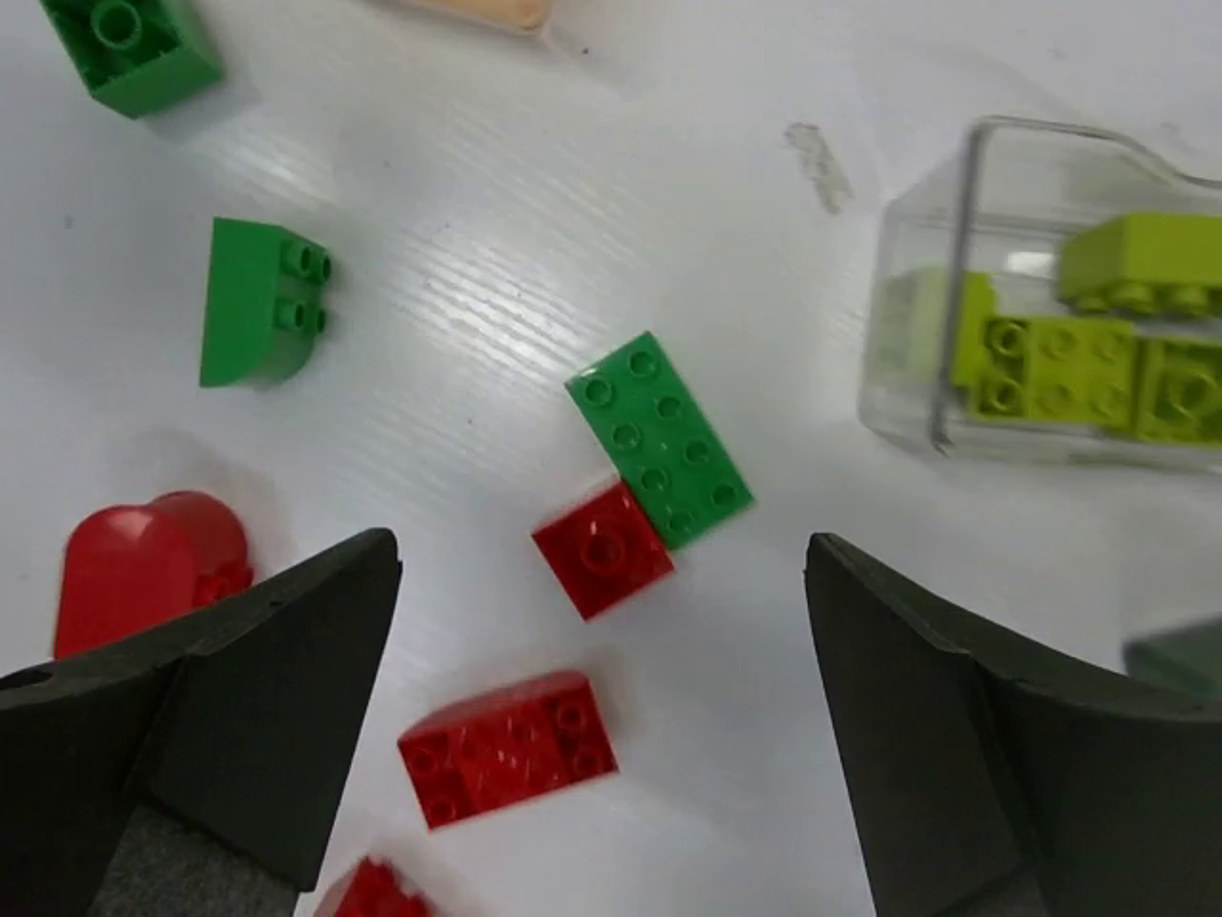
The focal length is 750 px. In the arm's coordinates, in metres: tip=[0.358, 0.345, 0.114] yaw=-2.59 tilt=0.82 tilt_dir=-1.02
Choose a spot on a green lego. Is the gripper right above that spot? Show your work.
Green lego: pixel (646, 421)
Spot straight below the gripper: (609, 504)
Gap right in the picture: about 0.012 m
Gap up in the picture: about 0.025 m
Picture right, in the arm's axes = (cos(yaw), sin(yaw)) = (cos(-2.59), sin(-2.59)) = (-0.852, -0.524)
Picture up, in the arm's axes = (-sin(yaw), cos(yaw)) = (0.524, -0.852)
Move = gap right * picture right + gap up * picture up = 0.012 * (-0.852, -0.524) + 0.025 * (0.524, -0.852) = (0.003, -0.028) m
New position = tip + move = (0.358, 0.345) + (0.003, -0.028) = (0.361, 0.317) m
Length of the move = sqrt(0.003^2 + (-0.028)^2) = 0.028 m
Lined up (within 0.02 m)? 0.028 >= 0.02, so no
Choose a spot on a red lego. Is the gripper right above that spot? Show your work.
Red lego: pixel (516, 744)
Spot straight below the gripper: (609, 504)
Gap right in the picture: about -0.029 m
Gap up in the picture: about -0.074 m
Picture right, in the arm's axes = (cos(yaw), sin(yaw)) = (cos(-2.59), sin(-2.59)) = (-0.852, -0.524)
Picture up, in the arm's axes = (-sin(yaw), cos(yaw)) = (0.524, -0.852)
Move = gap right * picture right + gap up * picture up = -0.029 * (-0.852, -0.524) + (-0.074) * (0.524, -0.852) = (-0.014, 0.078) m
New position = tip + move = (0.358, 0.345) + (-0.014, 0.078) = (0.344, 0.423) m
Length of the move = sqrt((-0.014)^2 + 0.078^2) = 0.079 m
Lined up (within 0.02 m)? 0.079 >= 0.02, so no
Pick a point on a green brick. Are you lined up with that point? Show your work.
Green brick: pixel (1142, 262)
Spot straight below the gripper: (609, 504)
Gap right in the picture: about 0.148 m
Gap up in the picture: about 0.070 m
Picture right, in the arm's axes = (cos(yaw), sin(yaw)) = (cos(-2.59), sin(-2.59)) = (-0.852, -0.524)
Picture up, in the arm's axes = (-sin(yaw), cos(yaw)) = (0.524, -0.852)
Move = gap right * picture right + gap up * picture up = 0.148 * (-0.852, -0.524) + 0.070 * (0.524, -0.852) = (-0.089, -0.137) m
New position = tip + move = (0.358, 0.345) + (-0.089, -0.137) = (0.269, 0.208) m
Length of the move = sqrt((-0.089)^2 + (-0.137)^2) = 0.163 m
Lined up (within 0.02 m)? 0.163 >= 0.02, so no
